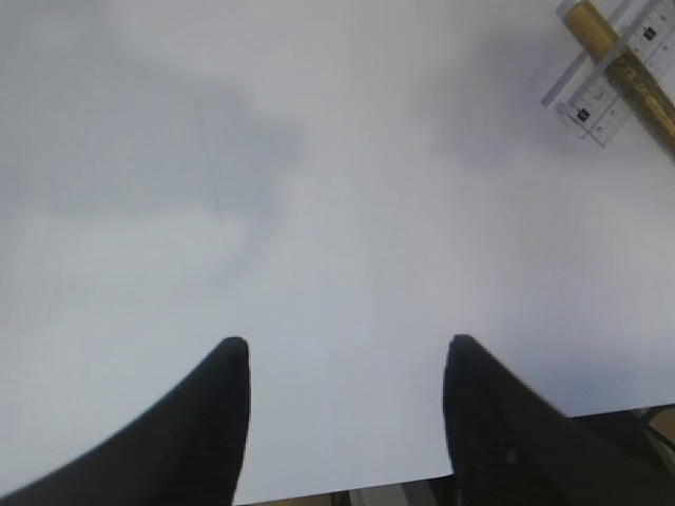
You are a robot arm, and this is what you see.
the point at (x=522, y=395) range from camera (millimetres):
91
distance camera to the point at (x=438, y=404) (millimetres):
287
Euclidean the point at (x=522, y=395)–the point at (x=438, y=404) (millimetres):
208
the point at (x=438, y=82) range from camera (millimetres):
264
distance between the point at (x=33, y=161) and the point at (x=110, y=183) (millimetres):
37
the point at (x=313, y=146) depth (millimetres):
263
